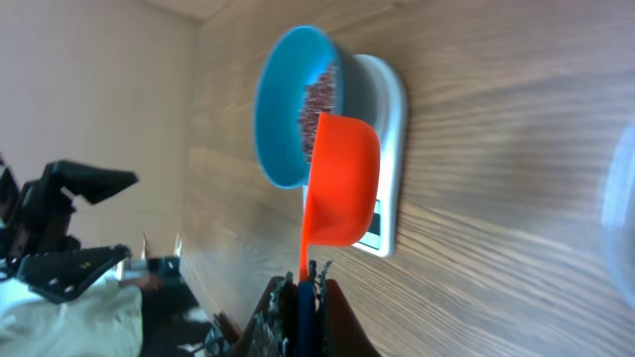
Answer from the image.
Of the spot at (345, 155) and the spot at (178, 232), the camera is closer to the spot at (345, 155).
In this image, the depth of the spot at (344, 114) is roughly 27.2 centimetres.
The camera is separated from the spot at (134, 223) by 100.5 centimetres.
From the spot at (344, 114) to the spot at (134, 223) it is 96.3 centimetres.
